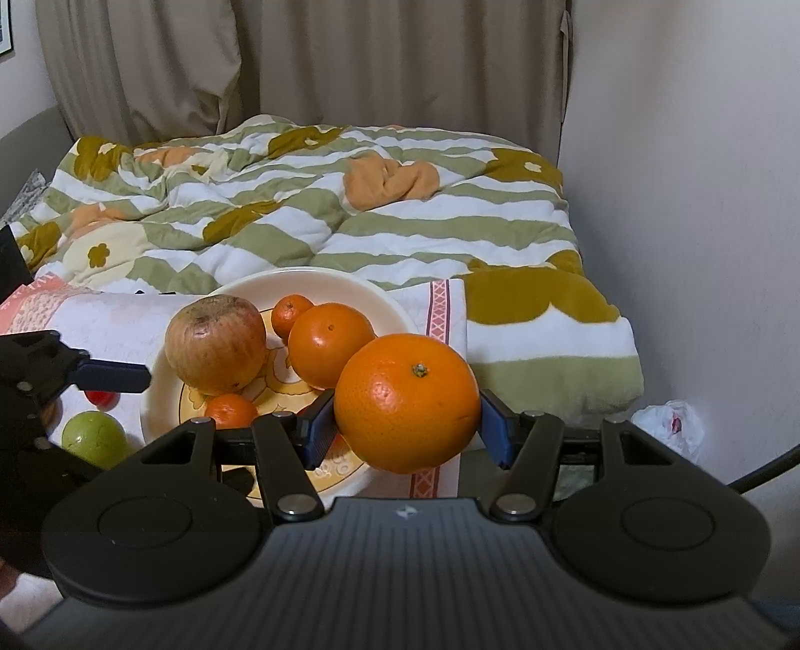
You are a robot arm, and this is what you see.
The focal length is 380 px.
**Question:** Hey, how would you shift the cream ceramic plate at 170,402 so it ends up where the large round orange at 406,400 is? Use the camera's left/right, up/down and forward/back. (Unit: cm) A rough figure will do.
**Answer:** right by 17 cm, up by 4 cm and back by 11 cm

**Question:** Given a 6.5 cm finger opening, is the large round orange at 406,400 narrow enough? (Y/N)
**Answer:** Y

